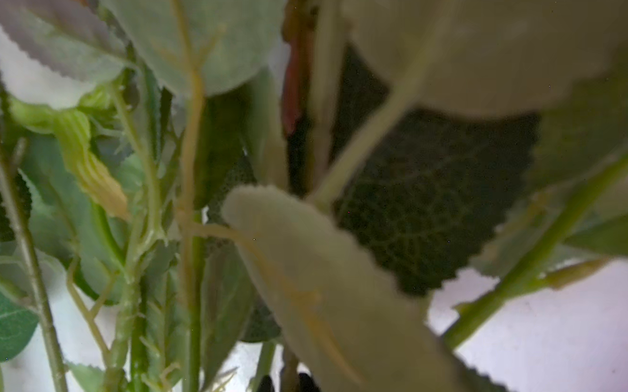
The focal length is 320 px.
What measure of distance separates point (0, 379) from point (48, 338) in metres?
0.049

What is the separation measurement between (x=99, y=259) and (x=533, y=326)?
15.3 centimetres

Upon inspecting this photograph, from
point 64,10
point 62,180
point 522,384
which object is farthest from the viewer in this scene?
point 522,384

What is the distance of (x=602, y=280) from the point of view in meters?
0.117

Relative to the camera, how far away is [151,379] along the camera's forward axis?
10.4 cm

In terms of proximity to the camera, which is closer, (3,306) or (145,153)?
(145,153)

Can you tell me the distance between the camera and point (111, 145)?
100mm

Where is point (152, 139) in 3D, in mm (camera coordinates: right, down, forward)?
(-48, -15, 89)

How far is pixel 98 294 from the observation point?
0.104m

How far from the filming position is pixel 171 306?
11.0cm

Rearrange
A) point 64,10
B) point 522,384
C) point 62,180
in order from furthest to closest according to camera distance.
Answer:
point 522,384 > point 62,180 > point 64,10

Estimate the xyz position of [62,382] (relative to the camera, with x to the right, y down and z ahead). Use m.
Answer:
(-0.096, 0.067, 0.109)

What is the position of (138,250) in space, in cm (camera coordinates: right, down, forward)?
(-5.7, 1.7, 9.8)

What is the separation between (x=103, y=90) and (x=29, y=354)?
124 mm

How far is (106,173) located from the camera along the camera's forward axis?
3.53 inches

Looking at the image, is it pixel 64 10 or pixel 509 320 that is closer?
pixel 64 10

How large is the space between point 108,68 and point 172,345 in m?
0.089

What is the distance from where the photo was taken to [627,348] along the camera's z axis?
0.117m

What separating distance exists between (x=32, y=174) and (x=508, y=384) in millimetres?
178

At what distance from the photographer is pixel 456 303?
0.118 m

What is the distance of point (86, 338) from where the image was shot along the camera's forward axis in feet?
0.420

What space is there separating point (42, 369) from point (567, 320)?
0.701 feet

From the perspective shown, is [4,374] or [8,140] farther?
[4,374]
